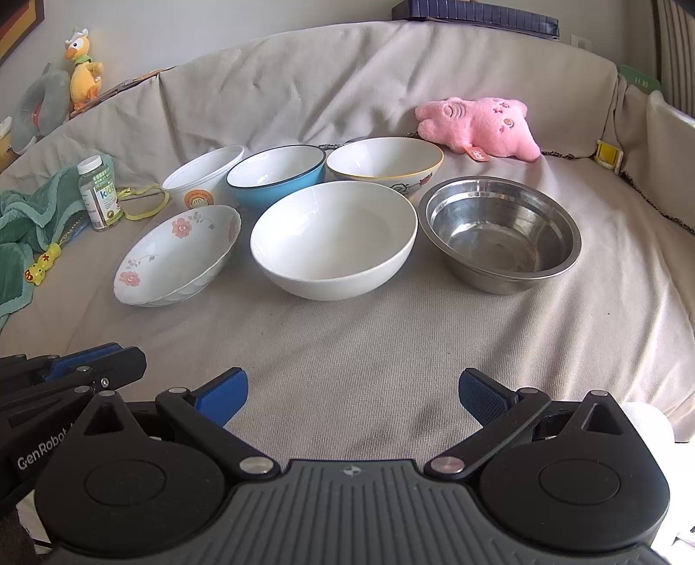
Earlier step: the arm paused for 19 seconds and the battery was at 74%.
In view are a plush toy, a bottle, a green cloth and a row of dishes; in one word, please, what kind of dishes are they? Bowls
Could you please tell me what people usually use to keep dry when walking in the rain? An umbrella
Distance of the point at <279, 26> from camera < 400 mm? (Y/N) N
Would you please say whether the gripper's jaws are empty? Yes, there is nothing between the gripper's jaws.
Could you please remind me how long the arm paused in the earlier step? 19 seconds
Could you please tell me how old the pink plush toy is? I can't tell its age from the photo.
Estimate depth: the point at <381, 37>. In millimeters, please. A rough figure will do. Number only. 498
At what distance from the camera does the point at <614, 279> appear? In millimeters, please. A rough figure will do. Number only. 299
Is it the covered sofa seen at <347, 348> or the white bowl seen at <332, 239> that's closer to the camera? covered sofa
